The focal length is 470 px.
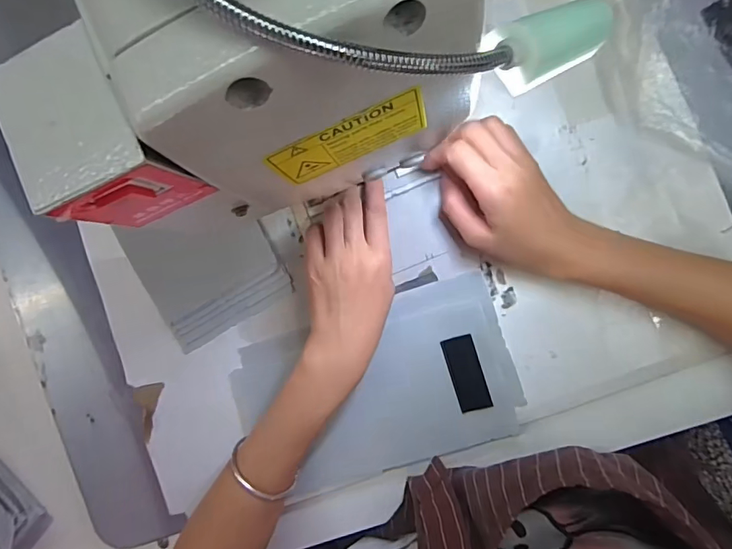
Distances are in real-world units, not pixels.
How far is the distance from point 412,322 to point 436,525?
0.144 m

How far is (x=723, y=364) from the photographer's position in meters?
0.345

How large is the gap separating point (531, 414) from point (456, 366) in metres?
0.068

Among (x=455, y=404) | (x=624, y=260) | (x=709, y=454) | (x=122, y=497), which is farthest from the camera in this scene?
(x=709, y=454)

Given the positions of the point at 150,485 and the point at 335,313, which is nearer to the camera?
the point at 335,313

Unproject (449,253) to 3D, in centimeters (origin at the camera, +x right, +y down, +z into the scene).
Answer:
(6.6, -1.7, 37.2)

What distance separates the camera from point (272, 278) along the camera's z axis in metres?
0.388

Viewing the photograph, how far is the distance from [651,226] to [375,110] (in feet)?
0.915

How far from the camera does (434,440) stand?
0.377 meters

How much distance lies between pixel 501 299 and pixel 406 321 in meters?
0.076

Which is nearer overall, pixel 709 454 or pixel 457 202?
pixel 457 202

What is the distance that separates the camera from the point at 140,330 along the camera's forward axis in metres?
0.403

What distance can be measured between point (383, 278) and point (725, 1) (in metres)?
0.313

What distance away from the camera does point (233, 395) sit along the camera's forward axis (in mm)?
399

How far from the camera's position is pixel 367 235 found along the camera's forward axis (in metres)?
0.346

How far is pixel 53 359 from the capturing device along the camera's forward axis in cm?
43.0

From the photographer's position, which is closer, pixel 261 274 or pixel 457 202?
pixel 457 202

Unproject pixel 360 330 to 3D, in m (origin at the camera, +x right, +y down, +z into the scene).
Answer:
(-0.004, 0.040, 0.334)

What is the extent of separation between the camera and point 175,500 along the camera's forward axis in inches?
15.92

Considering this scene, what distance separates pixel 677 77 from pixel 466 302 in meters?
0.218

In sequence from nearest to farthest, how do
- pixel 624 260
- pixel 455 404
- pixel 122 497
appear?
pixel 624 260 → pixel 455 404 → pixel 122 497

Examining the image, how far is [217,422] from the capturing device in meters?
0.402

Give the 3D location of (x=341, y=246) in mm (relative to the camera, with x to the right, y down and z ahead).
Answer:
(-17, -20, 332)
